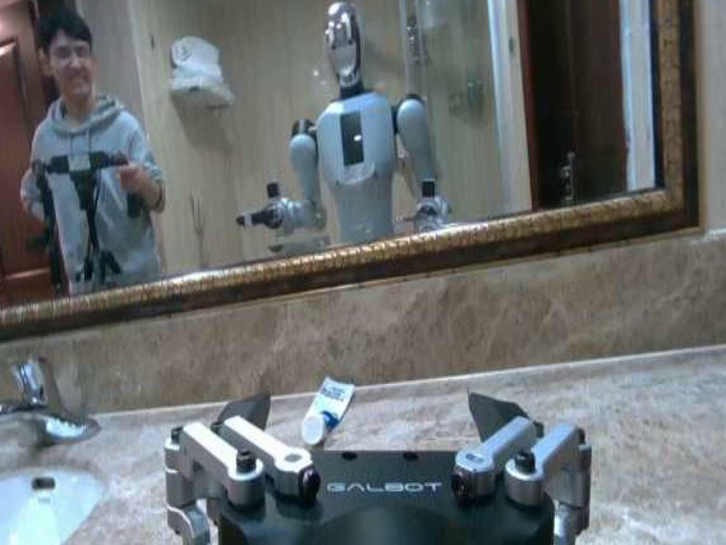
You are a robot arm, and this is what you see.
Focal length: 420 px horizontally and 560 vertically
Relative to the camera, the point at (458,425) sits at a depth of 538 millimetres.
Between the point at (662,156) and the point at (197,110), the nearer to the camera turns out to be the point at (662,156).
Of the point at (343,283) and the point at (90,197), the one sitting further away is the point at (90,197).
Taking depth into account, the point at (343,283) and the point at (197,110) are 2457 millimetres apart.
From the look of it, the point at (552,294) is 629 millimetres from the camera.
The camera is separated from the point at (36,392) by 670 millimetres.
